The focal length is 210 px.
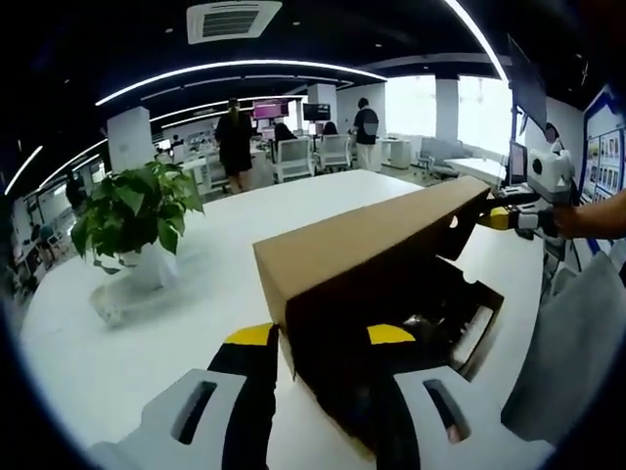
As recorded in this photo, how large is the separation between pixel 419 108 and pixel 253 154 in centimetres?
426.6

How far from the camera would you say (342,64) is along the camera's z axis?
391.7cm

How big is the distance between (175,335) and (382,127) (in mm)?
6273

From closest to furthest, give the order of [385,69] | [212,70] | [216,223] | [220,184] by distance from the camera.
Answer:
[216,223]
[220,184]
[212,70]
[385,69]

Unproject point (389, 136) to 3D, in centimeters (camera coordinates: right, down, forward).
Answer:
(192.1, -266.3, 505.1)

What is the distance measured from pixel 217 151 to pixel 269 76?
10.871ft

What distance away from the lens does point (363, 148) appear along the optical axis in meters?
3.54

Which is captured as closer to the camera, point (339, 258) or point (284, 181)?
point (339, 258)

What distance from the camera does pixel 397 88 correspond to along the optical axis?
437.3cm

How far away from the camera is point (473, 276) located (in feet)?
1.25

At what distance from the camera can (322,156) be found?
3207 mm

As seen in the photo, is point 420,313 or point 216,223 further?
point 216,223

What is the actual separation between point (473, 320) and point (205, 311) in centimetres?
47.0

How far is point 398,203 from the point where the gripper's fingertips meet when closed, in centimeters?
9.6

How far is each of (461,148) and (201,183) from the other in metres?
5.05

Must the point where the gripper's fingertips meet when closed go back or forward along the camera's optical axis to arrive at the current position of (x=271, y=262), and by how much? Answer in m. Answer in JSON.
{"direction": "back", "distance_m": 0.037}

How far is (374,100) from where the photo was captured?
5135 mm

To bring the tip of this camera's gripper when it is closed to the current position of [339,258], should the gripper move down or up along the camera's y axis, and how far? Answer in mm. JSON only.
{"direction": "up", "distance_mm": 39}

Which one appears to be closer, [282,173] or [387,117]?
[282,173]

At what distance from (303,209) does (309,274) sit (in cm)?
68.6

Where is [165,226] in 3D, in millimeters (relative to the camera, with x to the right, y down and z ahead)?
(-293, -12, 313)

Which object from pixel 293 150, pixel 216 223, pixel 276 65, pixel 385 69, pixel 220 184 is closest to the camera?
pixel 216 223

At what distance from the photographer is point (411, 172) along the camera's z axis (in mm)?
4231

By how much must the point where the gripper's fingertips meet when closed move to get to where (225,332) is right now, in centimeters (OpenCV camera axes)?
(-16.4, 12.4, 18.3)

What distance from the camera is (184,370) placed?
0.23 meters

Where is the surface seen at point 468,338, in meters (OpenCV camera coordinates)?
(0.200, 0.142, 0.200)

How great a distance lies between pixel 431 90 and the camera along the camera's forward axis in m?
3.64
